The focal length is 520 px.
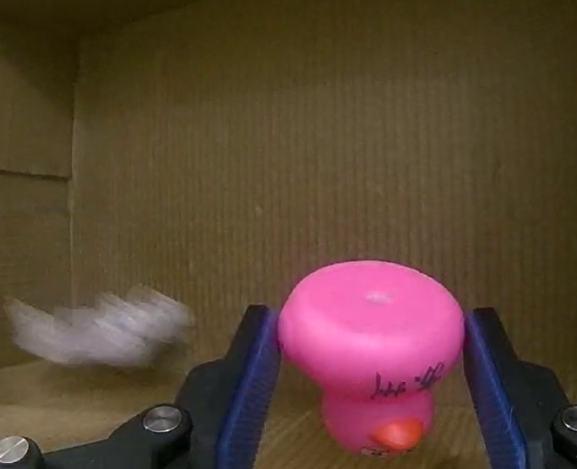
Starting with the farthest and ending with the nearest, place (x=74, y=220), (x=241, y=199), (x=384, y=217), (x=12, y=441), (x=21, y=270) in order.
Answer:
1. (x=74, y=220)
2. (x=21, y=270)
3. (x=241, y=199)
4. (x=384, y=217)
5. (x=12, y=441)

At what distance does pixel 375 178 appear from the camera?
0.628ft

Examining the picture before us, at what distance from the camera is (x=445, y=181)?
7.06 inches

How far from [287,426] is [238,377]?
9.5 centimetres

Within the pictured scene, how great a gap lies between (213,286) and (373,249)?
0.074 m

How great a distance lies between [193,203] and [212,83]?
0.054m

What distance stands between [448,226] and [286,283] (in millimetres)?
68

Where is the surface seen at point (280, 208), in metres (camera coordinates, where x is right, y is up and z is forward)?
(-0.003, 0.010, 0.209)

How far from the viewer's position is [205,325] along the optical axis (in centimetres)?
22.4

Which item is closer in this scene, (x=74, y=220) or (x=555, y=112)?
(x=555, y=112)

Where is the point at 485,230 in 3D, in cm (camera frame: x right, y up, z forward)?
(6.9, 0.1, 17.3)

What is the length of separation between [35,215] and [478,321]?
22.9cm

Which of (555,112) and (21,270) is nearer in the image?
(555,112)

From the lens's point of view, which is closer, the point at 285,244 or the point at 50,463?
the point at 50,463

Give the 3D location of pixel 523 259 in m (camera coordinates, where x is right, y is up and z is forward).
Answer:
(0.081, -0.010, 0.167)

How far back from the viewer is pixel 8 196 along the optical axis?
0.236m

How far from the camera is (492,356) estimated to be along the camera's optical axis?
95 millimetres

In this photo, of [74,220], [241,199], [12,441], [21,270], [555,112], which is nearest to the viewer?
[12,441]

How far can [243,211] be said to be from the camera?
217 millimetres

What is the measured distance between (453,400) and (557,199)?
0.270ft

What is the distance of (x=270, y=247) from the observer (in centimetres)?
21.1

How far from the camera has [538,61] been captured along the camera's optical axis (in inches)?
6.39

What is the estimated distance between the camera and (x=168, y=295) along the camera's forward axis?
235mm
